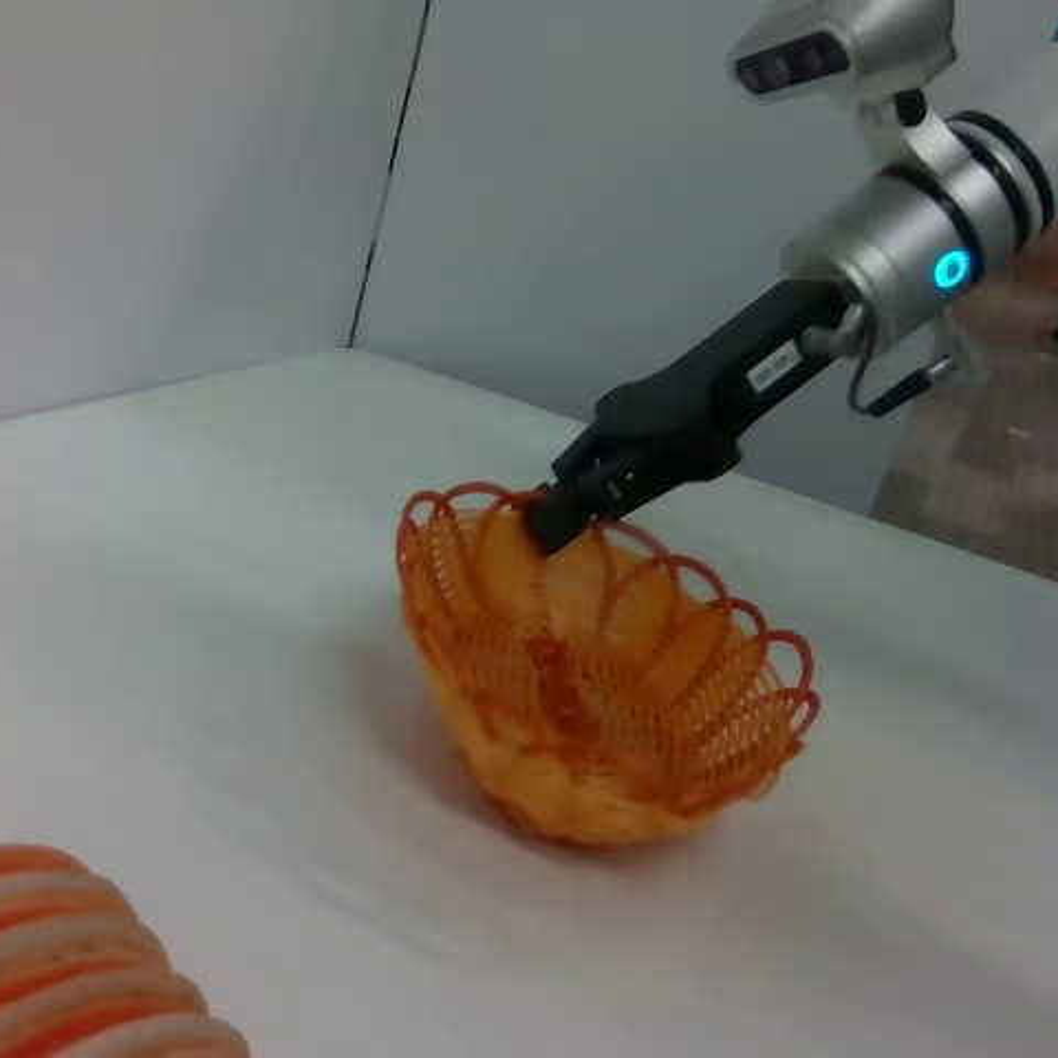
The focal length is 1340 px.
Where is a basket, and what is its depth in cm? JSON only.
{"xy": [618, 706], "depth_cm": 44.9}
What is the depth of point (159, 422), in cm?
66.9
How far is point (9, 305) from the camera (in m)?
0.60
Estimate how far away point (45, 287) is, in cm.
61.4
